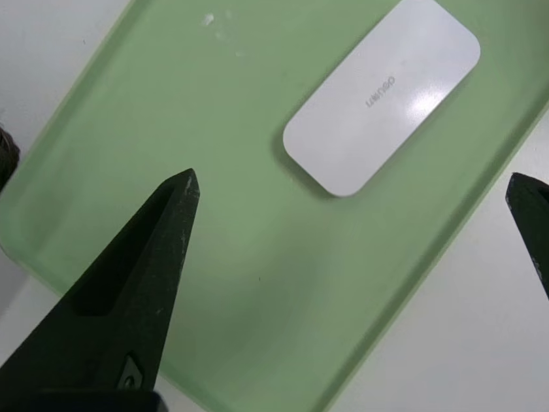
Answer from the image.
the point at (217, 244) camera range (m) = 0.30
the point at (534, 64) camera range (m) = 0.25
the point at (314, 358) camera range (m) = 0.28
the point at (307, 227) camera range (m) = 0.28
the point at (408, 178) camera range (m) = 0.27
